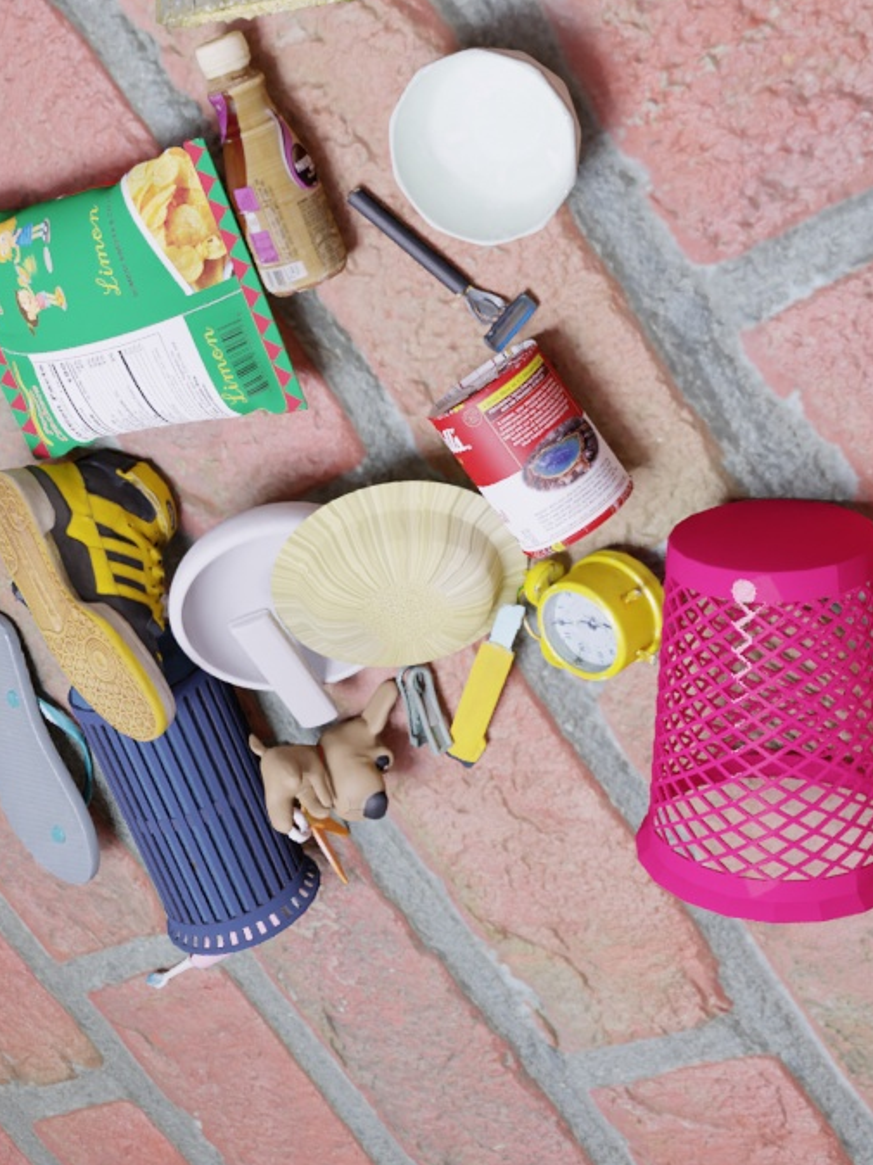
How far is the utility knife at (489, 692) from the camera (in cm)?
119.2
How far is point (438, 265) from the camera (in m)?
1.03
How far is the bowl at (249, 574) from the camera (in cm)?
118.2
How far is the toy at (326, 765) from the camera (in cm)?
124.9
